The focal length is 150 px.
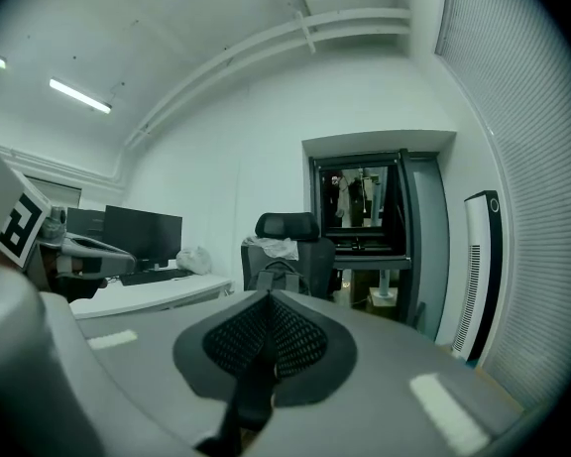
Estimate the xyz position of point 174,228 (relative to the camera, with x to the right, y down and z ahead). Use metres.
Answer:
(-0.903, 0.012, 1.044)

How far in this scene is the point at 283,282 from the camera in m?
0.65

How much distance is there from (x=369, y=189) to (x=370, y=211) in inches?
7.96

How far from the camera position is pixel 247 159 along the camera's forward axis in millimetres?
1145

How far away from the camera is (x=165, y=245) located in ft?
3.14

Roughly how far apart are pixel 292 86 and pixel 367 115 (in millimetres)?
766

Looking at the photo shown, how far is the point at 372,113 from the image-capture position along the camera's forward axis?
0.82 m

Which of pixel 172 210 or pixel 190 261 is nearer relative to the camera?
pixel 190 261

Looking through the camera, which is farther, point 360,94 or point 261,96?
point 261,96

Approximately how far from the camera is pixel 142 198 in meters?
1.89

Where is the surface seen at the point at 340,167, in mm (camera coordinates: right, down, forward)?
(460, -499, 1148)

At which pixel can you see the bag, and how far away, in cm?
(277,278), 66.1 cm

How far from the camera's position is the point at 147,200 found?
5.883 feet

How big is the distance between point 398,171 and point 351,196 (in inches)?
17.58

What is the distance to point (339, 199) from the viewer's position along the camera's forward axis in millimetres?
1332

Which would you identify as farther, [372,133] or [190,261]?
[190,261]

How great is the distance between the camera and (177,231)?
3.512ft

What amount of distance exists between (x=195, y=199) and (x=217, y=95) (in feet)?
4.99
